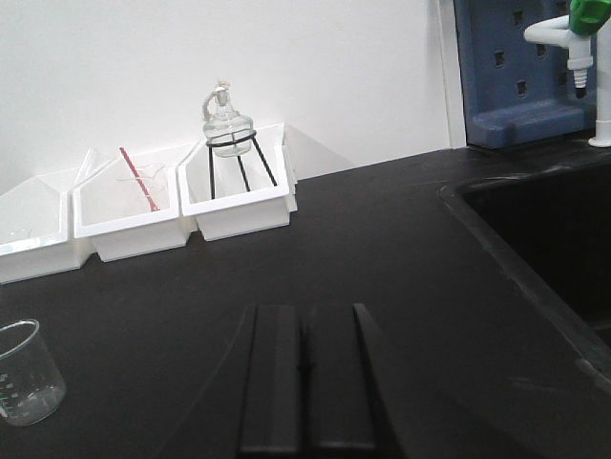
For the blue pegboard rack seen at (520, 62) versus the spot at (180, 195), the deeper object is the blue pegboard rack seen at (520, 62).
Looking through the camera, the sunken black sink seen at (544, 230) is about 26.0 inches away.
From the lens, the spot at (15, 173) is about 34.0 inches away.
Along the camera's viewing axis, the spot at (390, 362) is 3.6 inches out.
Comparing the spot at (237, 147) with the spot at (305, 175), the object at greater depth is the spot at (305, 175).
